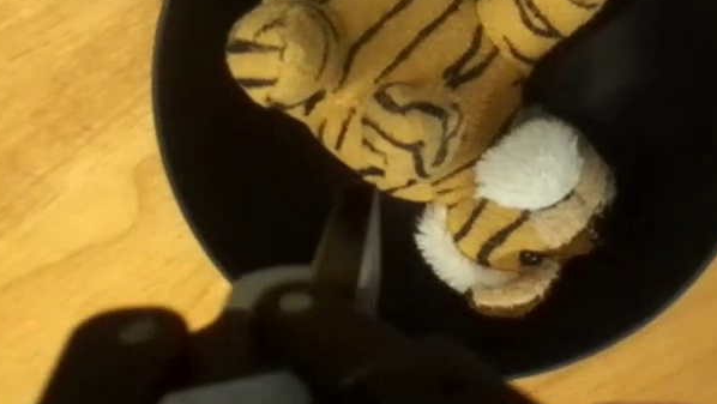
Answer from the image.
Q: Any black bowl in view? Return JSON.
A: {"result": true}
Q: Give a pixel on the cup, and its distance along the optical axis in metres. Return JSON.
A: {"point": null, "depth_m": null}
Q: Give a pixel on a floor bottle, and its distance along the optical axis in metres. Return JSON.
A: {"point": null, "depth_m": null}
